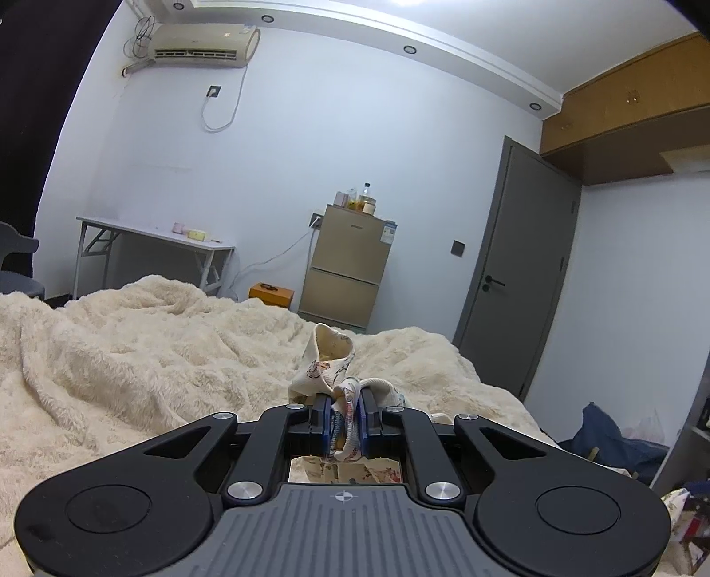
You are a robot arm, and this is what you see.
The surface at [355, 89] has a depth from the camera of 1.938 metres.
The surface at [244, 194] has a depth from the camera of 2.020 metres.
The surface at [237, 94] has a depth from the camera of 1.882 metres.
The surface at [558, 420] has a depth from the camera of 2.017 metres.
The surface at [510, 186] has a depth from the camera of 2.131 metres.
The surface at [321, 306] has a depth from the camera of 1.765 metres.
